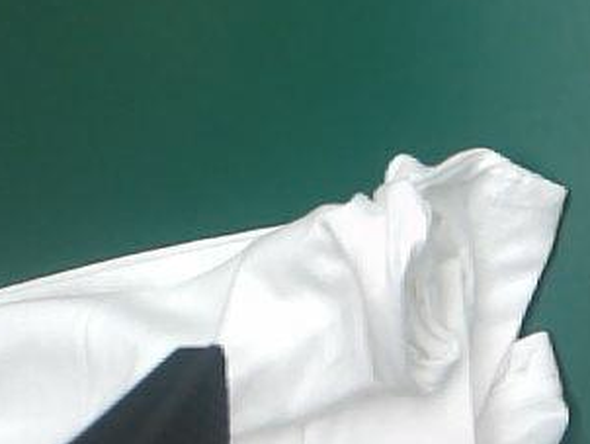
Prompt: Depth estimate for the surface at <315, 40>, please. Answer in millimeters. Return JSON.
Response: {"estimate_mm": 349}

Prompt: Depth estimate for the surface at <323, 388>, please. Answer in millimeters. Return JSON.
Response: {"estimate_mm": 297}

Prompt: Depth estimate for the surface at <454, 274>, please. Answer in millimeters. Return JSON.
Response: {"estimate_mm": 295}

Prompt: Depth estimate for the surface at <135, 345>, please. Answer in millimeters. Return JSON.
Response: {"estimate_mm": 345}

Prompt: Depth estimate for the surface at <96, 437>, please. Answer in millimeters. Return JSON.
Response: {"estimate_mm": 99}

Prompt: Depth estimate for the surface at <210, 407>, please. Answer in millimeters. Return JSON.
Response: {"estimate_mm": 114}

